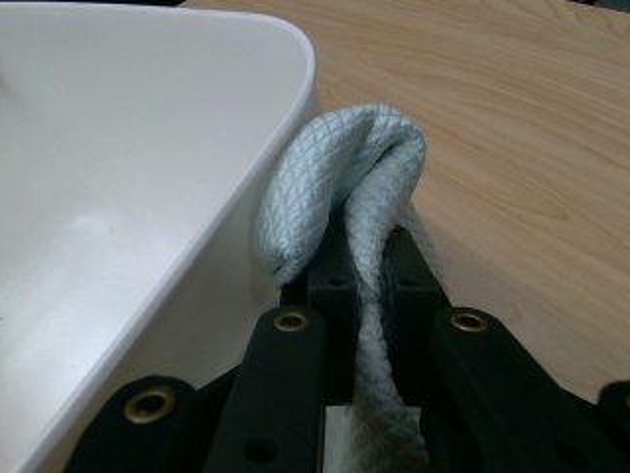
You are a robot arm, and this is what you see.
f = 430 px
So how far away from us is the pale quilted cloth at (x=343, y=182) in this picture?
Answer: It's about 10.1 centimetres away.
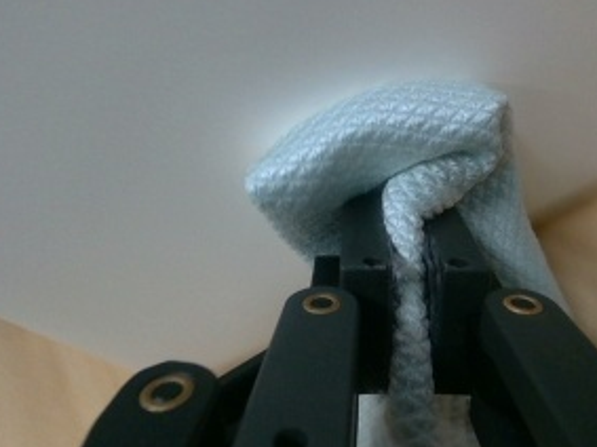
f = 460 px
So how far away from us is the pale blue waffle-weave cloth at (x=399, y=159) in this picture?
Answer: It's about 9.0 centimetres away.
